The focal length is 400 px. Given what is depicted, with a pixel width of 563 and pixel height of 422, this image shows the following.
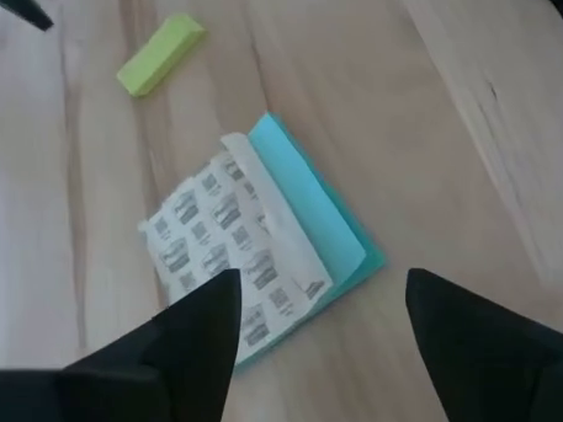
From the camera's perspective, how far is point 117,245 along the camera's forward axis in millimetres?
192

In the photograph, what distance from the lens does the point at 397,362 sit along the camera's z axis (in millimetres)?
132

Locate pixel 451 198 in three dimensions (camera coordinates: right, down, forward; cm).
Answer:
(6.0, -0.4, 14.0)

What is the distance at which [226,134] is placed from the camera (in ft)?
0.608

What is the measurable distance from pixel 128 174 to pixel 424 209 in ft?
0.469

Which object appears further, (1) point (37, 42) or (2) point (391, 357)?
(1) point (37, 42)

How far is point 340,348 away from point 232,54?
0.479 ft

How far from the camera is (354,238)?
13.5 cm

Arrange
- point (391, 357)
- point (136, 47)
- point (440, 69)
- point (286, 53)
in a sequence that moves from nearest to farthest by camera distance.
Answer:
1. point (391, 357)
2. point (440, 69)
3. point (286, 53)
4. point (136, 47)

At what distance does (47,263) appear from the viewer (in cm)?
20.7

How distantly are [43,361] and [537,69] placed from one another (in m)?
0.244

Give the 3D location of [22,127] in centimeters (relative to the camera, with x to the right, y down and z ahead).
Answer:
(-15.9, -5.1, 24.8)

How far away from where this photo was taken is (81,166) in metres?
0.217

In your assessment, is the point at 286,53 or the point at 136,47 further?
the point at 136,47

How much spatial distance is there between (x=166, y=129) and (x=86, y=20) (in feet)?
0.378

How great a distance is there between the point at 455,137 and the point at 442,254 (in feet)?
0.144

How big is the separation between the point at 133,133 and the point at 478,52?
0.164 meters

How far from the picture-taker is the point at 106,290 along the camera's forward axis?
0.187 meters

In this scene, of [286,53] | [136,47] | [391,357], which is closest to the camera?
[391,357]

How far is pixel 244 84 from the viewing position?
19.0 cm

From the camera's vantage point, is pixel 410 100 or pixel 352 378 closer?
pixel 352 378

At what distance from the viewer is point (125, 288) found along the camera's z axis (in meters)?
0.183

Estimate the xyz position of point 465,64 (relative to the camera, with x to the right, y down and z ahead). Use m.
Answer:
(0.070, -0.056, 0.151)
